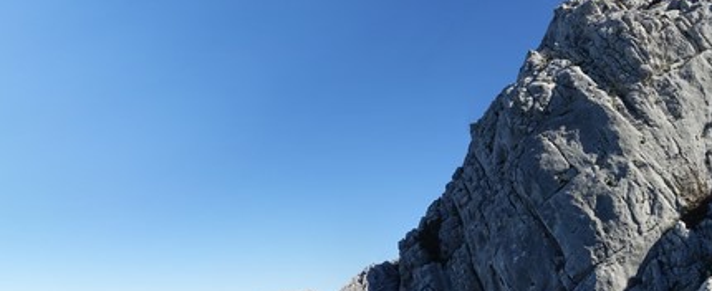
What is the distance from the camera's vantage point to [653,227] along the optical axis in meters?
36.4

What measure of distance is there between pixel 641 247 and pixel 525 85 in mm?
16616

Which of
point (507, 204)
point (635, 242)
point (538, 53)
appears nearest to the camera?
point (635, 242)

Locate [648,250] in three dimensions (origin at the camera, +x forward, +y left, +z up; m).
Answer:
(35.50, -19.44, -6.94)

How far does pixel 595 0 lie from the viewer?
51.5 meters

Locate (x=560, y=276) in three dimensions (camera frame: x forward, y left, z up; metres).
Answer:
(37.61, -14.28, -9.10)

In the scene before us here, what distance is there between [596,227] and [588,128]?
8.32 metres

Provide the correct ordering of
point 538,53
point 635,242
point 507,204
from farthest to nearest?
point 538,53, point 507,204, point 635,242

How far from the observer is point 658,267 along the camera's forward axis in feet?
112

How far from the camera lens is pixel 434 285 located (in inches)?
1959

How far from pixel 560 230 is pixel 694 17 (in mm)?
23116

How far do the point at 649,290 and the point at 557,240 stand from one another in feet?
22.9

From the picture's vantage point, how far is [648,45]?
4487 cm

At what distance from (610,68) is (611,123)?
649cm

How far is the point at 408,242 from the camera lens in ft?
185

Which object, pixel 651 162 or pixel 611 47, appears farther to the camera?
pixel 611 47

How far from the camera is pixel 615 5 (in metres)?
50.7

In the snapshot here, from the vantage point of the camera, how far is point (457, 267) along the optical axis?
48545 mm

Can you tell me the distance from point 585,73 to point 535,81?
414 centimetres

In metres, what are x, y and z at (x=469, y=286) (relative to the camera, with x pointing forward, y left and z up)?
(46.47, -9.75, -11.92)

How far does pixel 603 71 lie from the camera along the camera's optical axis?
45.3m

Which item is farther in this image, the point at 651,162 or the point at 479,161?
the point at 479,161
